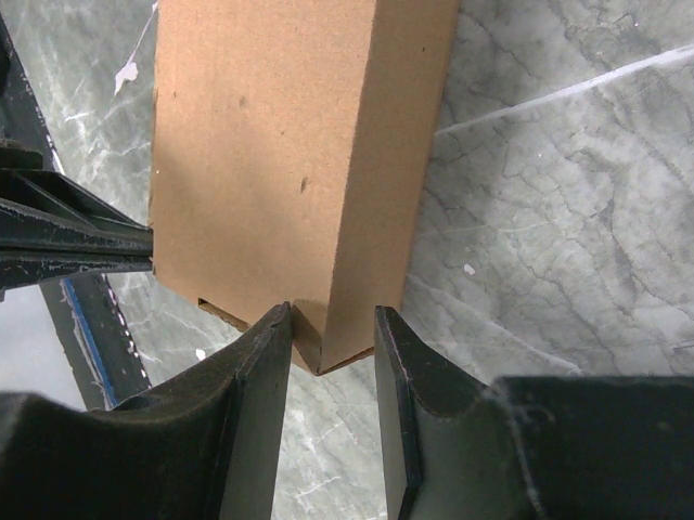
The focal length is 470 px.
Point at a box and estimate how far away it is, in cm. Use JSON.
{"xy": [301, 80], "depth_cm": 13.1}
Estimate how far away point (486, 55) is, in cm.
14.9
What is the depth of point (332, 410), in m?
0.217
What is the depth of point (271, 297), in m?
0.153
